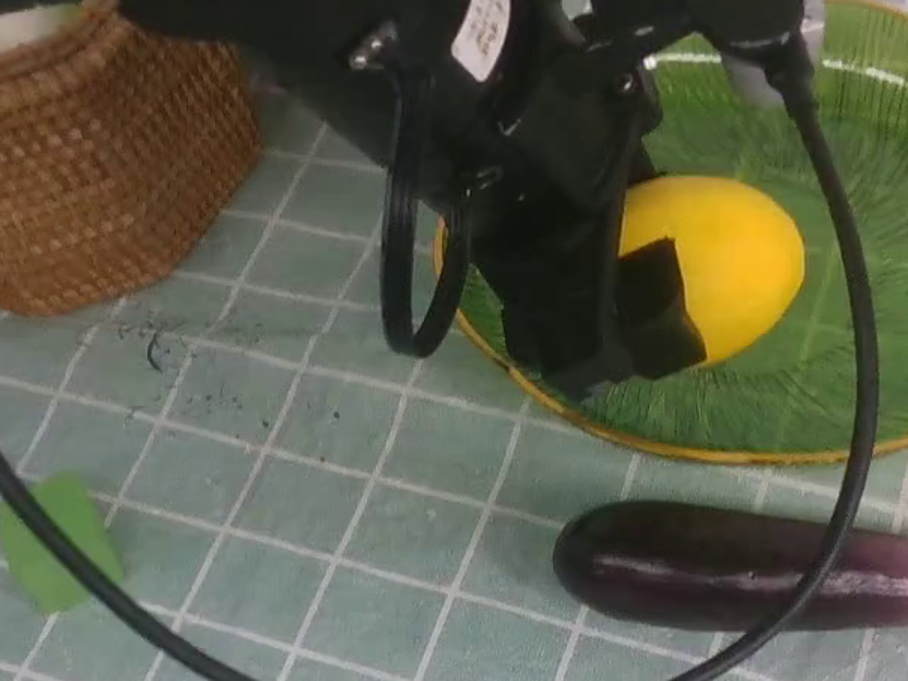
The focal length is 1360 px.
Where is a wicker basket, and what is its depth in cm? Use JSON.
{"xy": [33, 170], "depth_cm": 53.3}
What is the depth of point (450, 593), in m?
0.508
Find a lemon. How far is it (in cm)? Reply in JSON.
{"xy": [734, 238], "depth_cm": 45.5}
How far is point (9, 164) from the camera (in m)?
0.527
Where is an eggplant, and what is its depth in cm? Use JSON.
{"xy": [674, 564], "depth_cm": 46.3}
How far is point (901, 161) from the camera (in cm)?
58.1
